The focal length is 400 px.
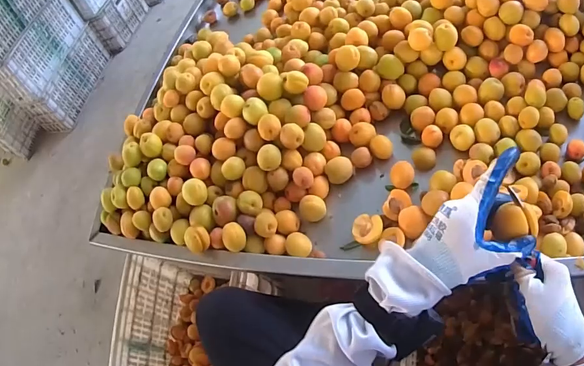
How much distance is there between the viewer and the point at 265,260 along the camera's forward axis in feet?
1.940

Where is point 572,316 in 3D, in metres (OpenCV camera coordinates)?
(0.267, 0.144, 0.312)

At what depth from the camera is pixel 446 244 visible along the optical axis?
0.354 meters

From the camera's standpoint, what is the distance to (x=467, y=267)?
348 mm

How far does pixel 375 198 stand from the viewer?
62.7 cm

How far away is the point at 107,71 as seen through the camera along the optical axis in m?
1.873

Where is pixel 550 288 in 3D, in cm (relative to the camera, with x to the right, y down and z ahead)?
(24.7, 11.3, 32.7)

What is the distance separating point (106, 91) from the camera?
5.794 feet

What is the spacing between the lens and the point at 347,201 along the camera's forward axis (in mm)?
650

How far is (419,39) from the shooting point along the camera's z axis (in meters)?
0.638

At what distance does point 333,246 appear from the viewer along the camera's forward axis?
2.018 feet
